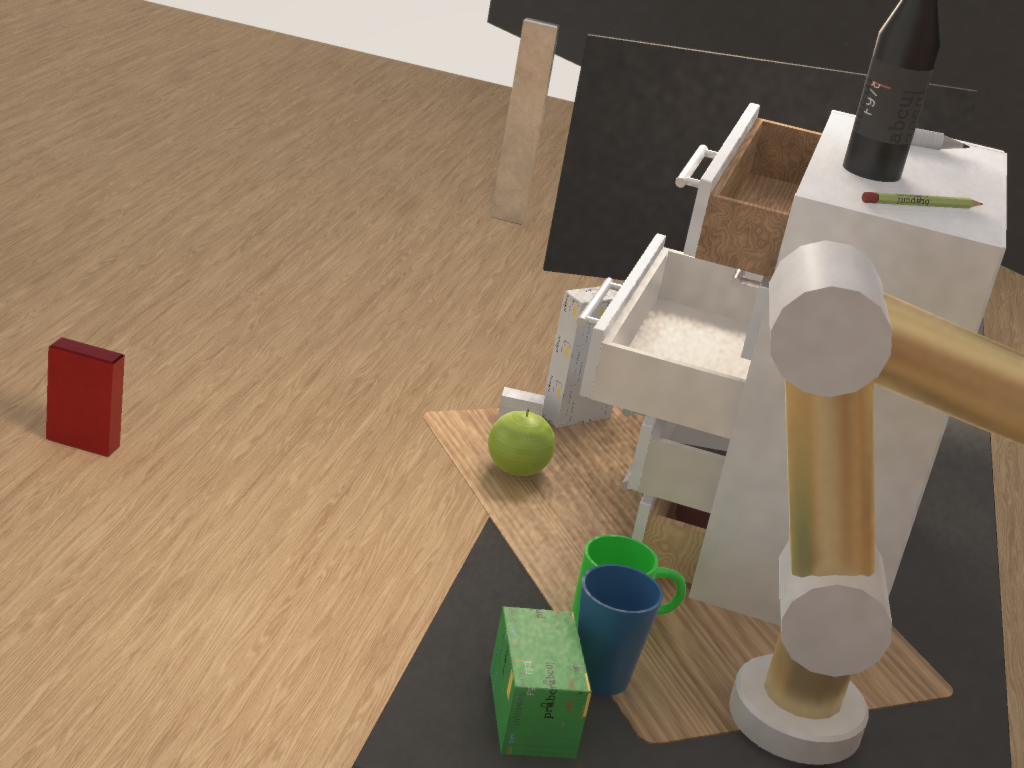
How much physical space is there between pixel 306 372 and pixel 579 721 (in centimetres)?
242.3

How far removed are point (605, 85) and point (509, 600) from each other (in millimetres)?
706

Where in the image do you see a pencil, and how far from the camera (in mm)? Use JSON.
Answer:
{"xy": [919, 200], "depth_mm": 1459}

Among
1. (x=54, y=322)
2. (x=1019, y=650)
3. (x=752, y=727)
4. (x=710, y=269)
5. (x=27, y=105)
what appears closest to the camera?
(x=752, y=727)

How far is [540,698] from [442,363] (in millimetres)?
2545

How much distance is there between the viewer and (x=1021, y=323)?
15.672 ft

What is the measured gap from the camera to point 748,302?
1.83m

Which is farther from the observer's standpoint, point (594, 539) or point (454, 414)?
point (454, 414)

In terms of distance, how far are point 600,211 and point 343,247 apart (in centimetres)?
250.0

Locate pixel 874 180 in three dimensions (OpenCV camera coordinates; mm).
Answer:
(363, -204, 1516)

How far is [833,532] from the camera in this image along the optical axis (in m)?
1.34

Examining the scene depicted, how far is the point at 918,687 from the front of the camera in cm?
156.2

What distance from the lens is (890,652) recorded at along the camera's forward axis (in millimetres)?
1610

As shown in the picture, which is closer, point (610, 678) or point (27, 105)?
point (610, 678)

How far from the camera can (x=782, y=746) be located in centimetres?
141.5

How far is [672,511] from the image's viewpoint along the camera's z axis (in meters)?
1.77

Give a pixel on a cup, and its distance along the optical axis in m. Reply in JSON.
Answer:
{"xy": [614, 628], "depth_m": 1.418}

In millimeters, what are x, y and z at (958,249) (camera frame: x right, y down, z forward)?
(415, -125, 1406)

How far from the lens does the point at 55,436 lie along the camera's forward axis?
10.538 feet
